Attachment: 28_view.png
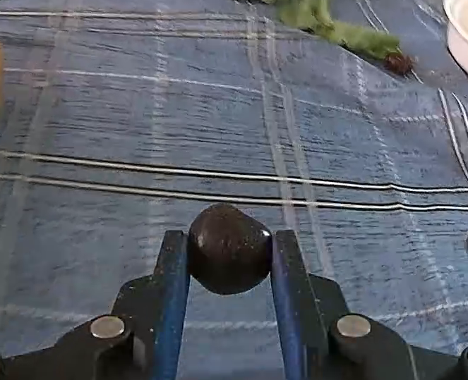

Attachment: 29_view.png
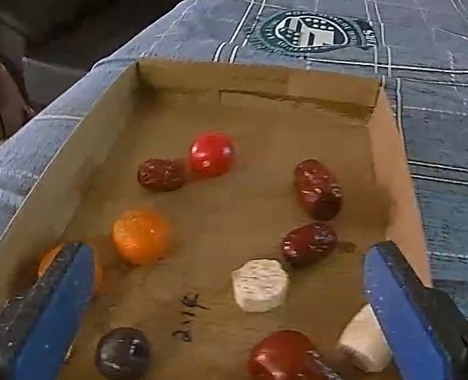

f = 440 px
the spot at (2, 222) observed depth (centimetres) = 25
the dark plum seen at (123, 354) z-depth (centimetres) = 18
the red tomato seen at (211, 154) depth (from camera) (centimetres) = 27
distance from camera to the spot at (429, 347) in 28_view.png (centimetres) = 20
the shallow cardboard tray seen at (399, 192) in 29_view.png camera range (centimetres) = 25
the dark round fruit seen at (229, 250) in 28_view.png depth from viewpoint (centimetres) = 12
